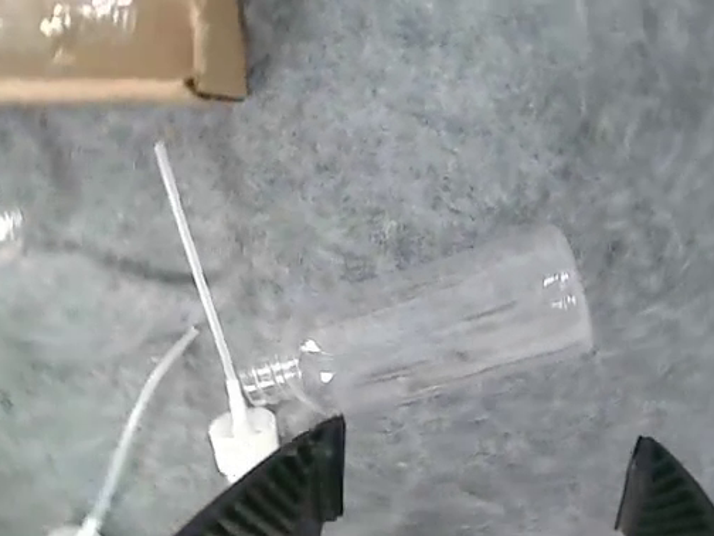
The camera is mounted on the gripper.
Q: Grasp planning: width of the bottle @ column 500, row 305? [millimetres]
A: I'd estimate 47 mm.
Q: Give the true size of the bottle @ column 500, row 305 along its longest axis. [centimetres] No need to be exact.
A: I'd guess 13 cm.
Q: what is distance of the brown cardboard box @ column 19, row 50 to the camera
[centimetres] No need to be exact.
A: Somewhere near 20 cm.
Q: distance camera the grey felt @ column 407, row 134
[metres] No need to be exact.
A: Somewhere near 0.21 m.
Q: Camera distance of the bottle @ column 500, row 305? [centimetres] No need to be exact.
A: Estimated at 23 cm.
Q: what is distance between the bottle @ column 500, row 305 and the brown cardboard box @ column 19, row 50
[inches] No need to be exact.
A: My estimate is 7 in.
